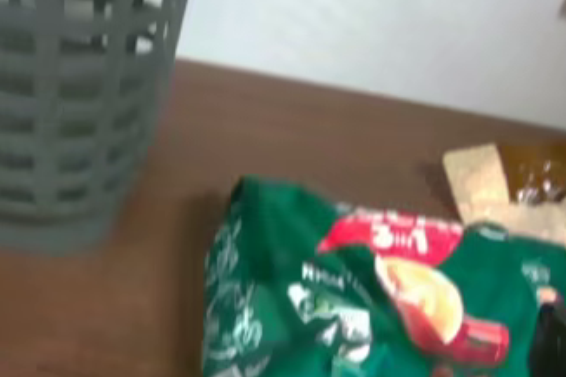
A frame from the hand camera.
lateral delta fingertips to the green bag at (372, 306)
Answer: right: 5.4 centimetres
how far do the fingers have to go forward to get to the green bag
Answer: around 13.0 centimetres
